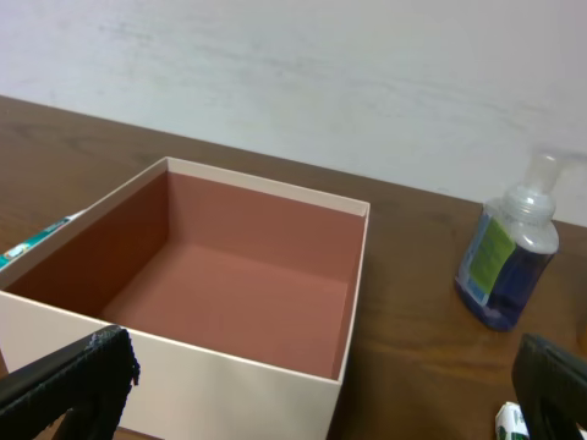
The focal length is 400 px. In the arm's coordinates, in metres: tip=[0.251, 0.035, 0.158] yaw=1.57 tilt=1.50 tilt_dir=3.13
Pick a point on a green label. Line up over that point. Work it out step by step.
Green label: at (497, 245)
Spot straight below the gripper: below the picture
Error right in the picture ≈ 0.166 m
Error up in the picture ≈ 0.225 m
Picture right, in the arm's axes = (cos(yaw), sin(yaw)) = (cos(1.57), sin(1.57)) = (0.001, 1.000)
Picture up, in the arm's axes = (-sin(yaw), cos(yaw)) = (-1.000, 0.001)
Move = error right × picture right + error up × picture up = 0.166 × (0.001, 1.000) + 0.225 × (-1.000, 0.001) = (-0.225, 0.166) m
Target = tip + move = (0.251, 0.035) + (-0.225, 0.166) = (0.026, 0.201) m
Distance to move = √((-0.225)² + 0.166²) = 0.280 m
Already lined up (within 0.02 m)? 0.280 ≥ 0.02, so no
